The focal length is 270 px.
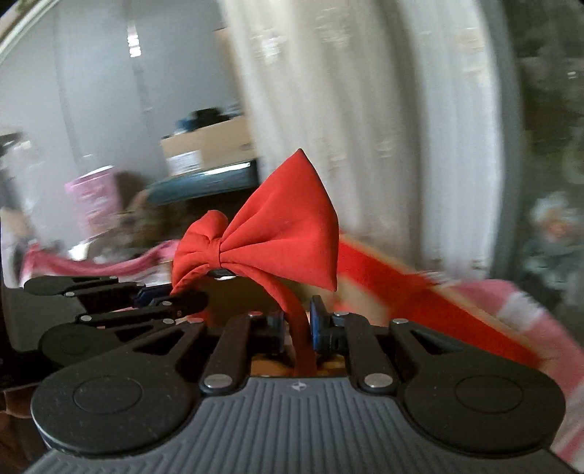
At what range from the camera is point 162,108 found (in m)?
0.93

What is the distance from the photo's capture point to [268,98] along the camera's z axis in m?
0.54

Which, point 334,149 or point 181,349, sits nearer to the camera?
point 181,349

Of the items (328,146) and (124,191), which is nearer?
(328,146)

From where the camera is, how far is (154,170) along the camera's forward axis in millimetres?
1045

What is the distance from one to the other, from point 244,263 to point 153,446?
11.2cm

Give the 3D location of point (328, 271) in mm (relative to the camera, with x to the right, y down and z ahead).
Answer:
(13, 15, 126)

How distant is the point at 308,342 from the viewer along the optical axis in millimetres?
117

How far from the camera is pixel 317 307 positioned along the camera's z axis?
4.37 inches

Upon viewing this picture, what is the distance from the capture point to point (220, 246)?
152 millimetres

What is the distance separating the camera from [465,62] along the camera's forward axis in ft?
1.42

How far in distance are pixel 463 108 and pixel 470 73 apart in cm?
9.0

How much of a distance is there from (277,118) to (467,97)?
0.44 m

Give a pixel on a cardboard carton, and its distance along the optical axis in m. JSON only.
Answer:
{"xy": [208, 146], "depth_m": 0.678}

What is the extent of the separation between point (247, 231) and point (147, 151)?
3.695 feet

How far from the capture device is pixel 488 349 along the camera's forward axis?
21.5 centimetres

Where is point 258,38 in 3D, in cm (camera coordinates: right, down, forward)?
(-8.8, -43.3, 47.0)
